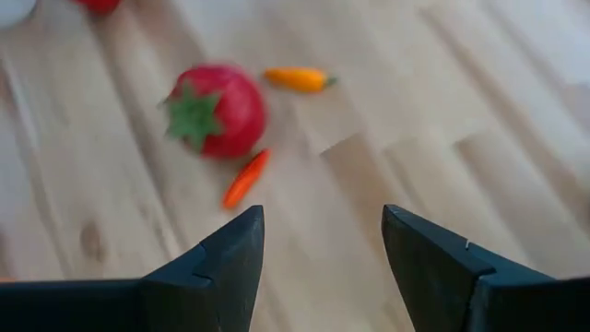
If this picture were rotated 90 degrees counterclockwise, which of the red-orange pepper at x=245, y=180 or the orange pepper at x=295, y=78 would be further left? Return JSON. Answer: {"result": "the orange pepper"}
Which of the red-orange pepper at x=245, y=180 or the orange pepper at x=295, y=78 would a wiper moving upward from the image's bottom border reach sooner? Return JSON. Answer: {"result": "the red-orange pepper"}
